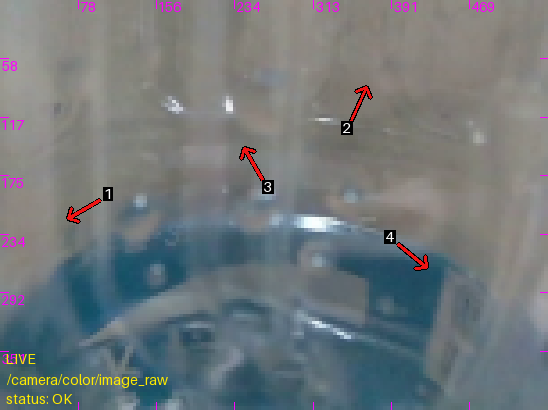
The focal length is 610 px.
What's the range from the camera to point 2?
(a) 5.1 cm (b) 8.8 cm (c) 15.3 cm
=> (b)
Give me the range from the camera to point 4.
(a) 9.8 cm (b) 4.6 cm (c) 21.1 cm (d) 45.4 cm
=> (a)
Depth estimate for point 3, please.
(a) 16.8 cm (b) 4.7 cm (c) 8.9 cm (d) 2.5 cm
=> (c)
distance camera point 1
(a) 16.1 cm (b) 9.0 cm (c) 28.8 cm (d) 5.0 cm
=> (b)
